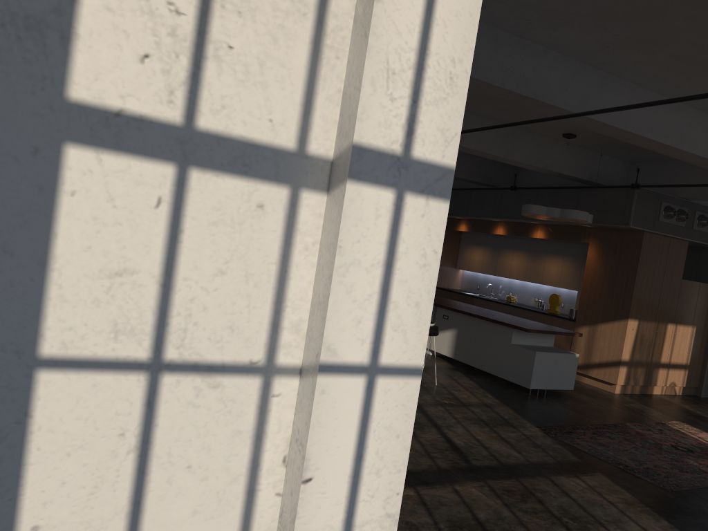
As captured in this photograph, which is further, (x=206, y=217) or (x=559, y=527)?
(x=559, y=527)

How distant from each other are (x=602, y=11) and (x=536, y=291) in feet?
27.8

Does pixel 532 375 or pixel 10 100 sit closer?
pixel 10 100

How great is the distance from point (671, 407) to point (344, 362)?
9.18 m

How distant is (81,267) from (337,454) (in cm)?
98

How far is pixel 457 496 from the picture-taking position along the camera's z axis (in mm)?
4725

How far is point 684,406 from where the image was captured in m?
9.95

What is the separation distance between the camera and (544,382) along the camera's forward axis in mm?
8964

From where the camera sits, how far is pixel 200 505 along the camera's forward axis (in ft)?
6.44

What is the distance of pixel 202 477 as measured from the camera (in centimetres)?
195

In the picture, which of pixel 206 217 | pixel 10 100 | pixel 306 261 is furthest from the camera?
pixel 306 261

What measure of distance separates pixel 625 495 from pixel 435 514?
79.6 inches

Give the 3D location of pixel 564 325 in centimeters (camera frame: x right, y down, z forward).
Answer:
(336, 85, 1115)

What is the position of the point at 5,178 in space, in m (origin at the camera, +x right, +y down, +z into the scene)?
(-0.98, -0.26, 1.60)

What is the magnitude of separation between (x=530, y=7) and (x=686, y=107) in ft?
10.1

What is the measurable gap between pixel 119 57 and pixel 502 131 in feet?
27.5

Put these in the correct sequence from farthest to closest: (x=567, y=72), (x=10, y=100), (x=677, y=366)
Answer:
(x=677, y=366)
(x=567, y=72)
(x=10, y=100)

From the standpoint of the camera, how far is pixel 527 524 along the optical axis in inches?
174

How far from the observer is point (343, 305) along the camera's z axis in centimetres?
197

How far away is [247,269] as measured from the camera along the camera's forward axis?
1942 mm

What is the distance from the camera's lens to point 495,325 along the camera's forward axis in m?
9.61

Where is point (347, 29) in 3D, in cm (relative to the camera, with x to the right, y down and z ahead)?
(-11, -82, 201)

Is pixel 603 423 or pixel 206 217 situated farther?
pixel 603 423
